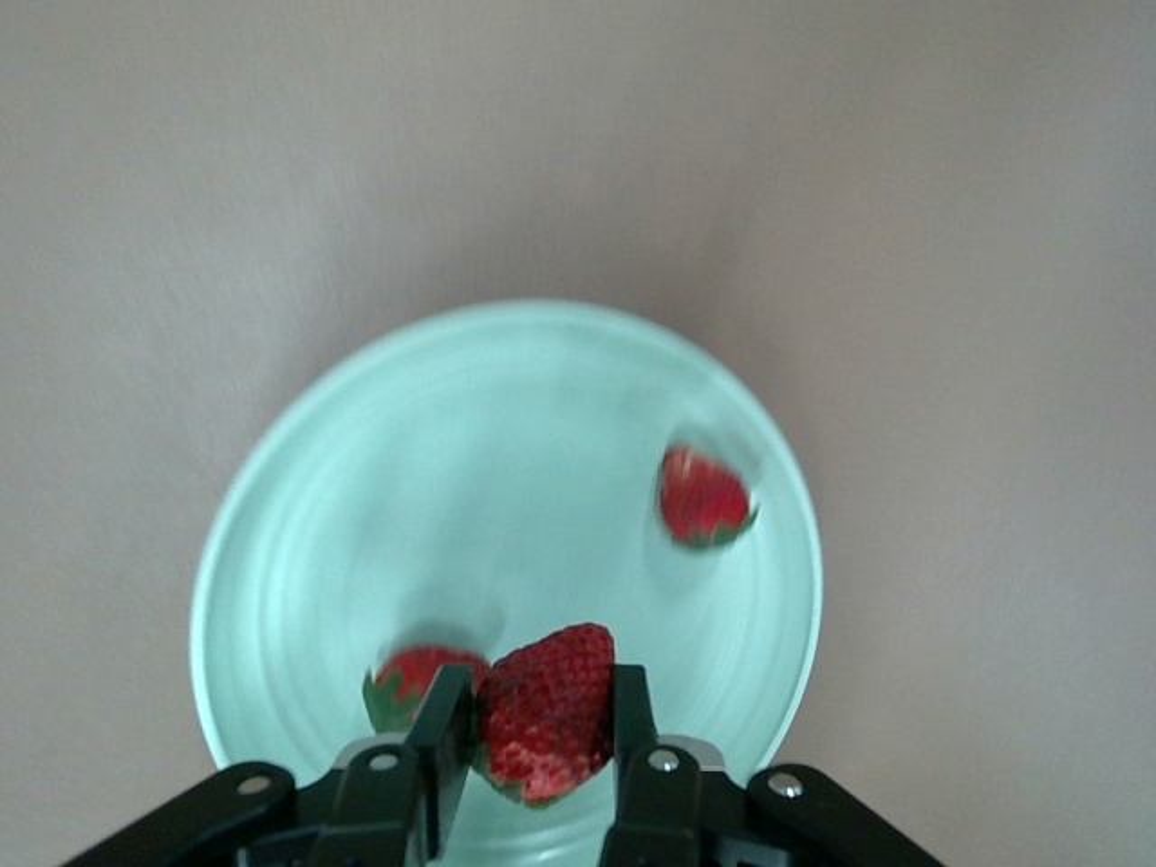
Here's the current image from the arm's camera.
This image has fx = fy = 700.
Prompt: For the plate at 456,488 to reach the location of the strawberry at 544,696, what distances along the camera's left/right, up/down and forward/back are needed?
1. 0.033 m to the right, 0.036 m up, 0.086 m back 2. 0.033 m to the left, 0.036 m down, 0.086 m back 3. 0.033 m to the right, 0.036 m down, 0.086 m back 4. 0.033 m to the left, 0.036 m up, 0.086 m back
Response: 3

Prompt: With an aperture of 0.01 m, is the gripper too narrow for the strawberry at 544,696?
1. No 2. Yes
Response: 2

